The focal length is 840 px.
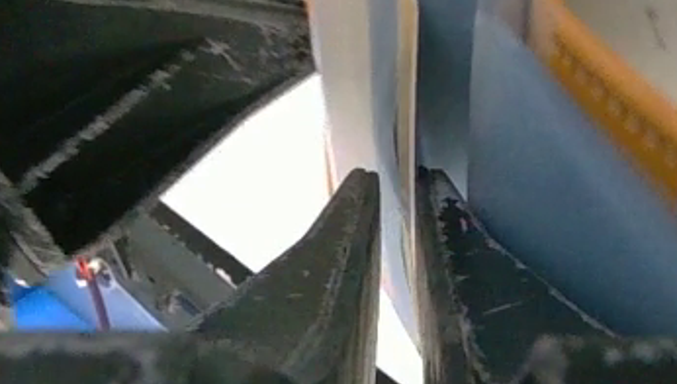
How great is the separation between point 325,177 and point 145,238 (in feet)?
0.733

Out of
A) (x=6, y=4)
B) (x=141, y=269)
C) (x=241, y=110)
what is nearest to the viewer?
(x=6, y=4)

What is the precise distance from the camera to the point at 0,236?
171 mm

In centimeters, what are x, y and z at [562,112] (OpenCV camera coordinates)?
(3.2, -1.1, 11.7)

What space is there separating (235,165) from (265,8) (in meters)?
0.129

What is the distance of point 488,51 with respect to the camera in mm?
124

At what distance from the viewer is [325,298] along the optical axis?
90mm

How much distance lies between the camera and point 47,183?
175mm

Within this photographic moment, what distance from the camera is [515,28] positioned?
12.4cm

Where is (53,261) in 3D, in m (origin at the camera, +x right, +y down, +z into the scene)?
(-0.058, 0.014, 0.179)

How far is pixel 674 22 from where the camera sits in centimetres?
13.0

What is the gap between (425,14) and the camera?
12.9cm

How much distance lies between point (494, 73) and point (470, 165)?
0.054 ft

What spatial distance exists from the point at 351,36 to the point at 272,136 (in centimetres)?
12.1

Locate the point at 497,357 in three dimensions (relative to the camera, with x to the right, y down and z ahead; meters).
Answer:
(0.013, 0.013, 0.070)

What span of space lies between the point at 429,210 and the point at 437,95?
0.078 feet

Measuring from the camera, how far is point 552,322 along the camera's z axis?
3.25 inches

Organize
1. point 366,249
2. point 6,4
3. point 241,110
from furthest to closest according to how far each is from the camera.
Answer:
1. point 241,110
2. point 6,4
3. point 366,249

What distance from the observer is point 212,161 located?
32.4cm

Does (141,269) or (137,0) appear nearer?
(137,0)

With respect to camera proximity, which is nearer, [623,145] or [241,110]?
[623,145]

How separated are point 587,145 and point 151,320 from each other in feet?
1.495

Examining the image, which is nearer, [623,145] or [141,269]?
[623,145]
